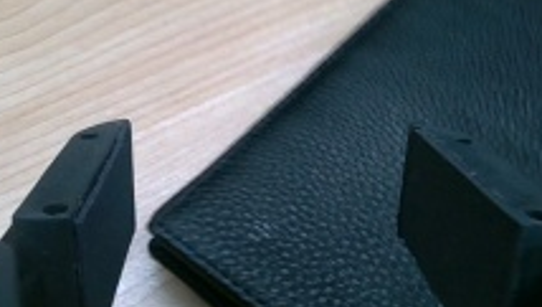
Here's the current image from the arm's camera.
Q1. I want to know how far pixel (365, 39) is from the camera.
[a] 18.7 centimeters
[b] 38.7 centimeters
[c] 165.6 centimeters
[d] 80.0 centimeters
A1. a

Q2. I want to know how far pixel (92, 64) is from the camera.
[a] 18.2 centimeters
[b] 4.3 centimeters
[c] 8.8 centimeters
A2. a

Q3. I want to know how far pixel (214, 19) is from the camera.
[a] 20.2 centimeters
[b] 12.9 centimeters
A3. a

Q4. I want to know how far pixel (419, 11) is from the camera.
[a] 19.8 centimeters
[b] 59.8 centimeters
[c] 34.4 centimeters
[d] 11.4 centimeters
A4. a

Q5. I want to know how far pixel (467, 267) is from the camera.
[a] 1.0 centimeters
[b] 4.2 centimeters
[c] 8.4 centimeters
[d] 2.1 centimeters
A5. c

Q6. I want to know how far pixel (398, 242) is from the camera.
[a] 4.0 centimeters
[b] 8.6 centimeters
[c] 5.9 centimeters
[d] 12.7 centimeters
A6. d

